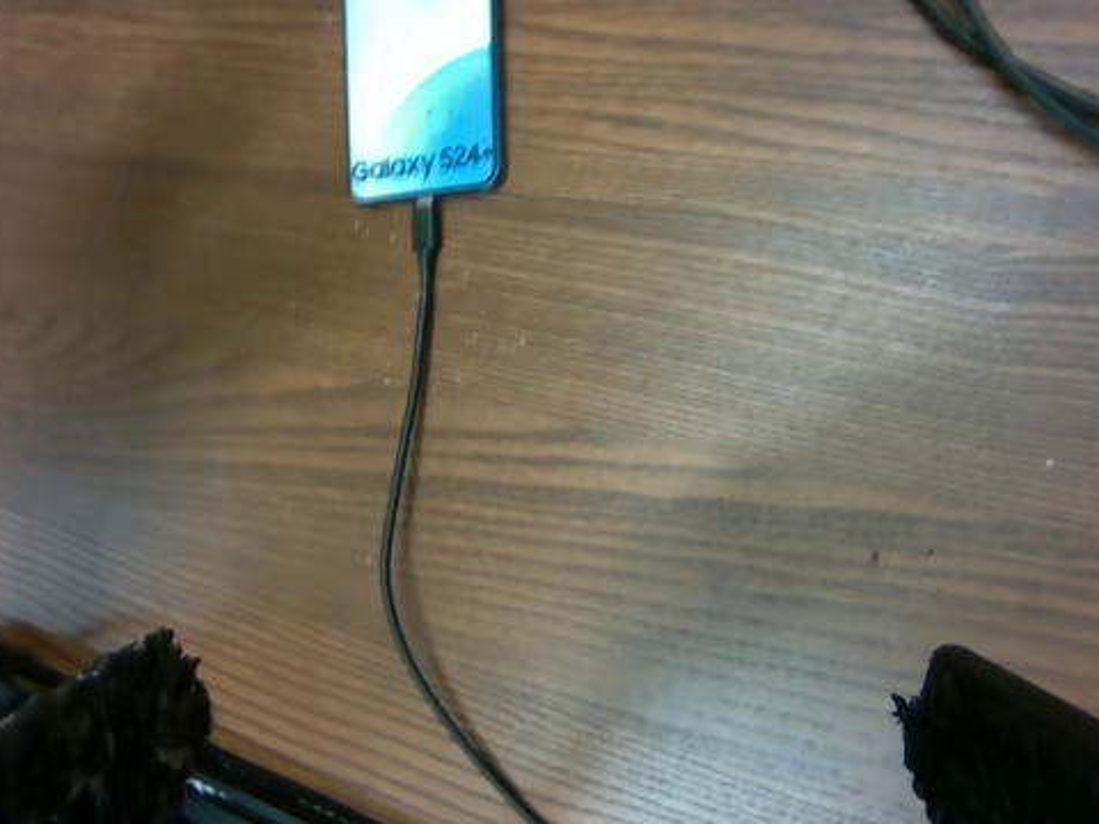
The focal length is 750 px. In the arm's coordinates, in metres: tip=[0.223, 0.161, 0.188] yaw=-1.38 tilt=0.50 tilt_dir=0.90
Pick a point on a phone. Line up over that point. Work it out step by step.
Phone: pixel (424, 99)
Where the gripper would land: (743, 475)
Offset right in the image ≈ -0.134 m
Offset up in the image ≈ 0.154 m
Image right, in the arm's axes = (cos(yaw), sin(yaw)) = (cos(-1.38), sin(-1.38)) = (0.190, -0.982)
Image up, in the arm's axes = (-sin(yaw), cos(yaw)) = (0.982, 0.190)
Move = offset right · image right + offset up · image up = -0.134 · (0.190, -0.982) + 0.154 · (0.982, 0.190) = (0.126, 0.161) m
New position = tip + move = (0.223, 0.161) + (0.126, 0.161) = (0.349, 0.322) m
Length of the move = √(0.126² + 0.161²) = 0.204 m
Lined up already (within 0.02 m)? 0.204 ≥ 0.02, so no
